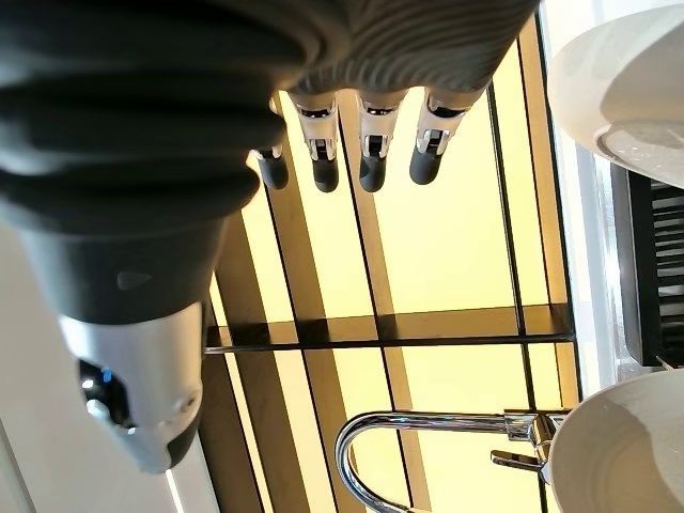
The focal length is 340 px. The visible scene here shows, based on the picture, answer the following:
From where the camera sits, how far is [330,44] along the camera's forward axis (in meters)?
0.06

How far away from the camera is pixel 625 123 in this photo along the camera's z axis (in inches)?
7.21

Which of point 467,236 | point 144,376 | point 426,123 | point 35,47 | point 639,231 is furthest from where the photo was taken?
point 467,236

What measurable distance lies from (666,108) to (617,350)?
0.40 m

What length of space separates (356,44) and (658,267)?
0.48m

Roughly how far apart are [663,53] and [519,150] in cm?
72.5

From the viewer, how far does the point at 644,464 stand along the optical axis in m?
0.25

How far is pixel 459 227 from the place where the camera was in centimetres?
85.3

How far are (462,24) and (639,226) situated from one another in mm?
443

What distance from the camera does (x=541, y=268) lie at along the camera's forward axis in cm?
82.2

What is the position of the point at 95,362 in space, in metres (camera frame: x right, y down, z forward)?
(-0.043, 0.017, 0.063)

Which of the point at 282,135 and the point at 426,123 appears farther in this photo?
the point at 426,123

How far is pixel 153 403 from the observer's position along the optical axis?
69mm

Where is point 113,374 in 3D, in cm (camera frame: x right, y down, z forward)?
(-4.0, 1.9, 6.4)

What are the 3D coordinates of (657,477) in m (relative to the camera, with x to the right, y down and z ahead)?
(0.239, 0.148, 0.239)

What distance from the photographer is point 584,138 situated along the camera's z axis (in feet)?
0.77

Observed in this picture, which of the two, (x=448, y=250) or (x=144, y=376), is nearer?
(x=144, y=376)

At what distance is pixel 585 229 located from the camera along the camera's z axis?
462 millimetres

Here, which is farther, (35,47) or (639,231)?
(639,231)

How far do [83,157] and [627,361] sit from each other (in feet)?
1.88

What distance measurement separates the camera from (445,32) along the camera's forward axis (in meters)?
0.07

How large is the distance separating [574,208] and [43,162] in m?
0.58

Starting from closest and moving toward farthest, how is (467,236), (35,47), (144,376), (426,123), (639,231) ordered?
(35,47) < (144,376) < (426,123) < (639,231) < (467,236)
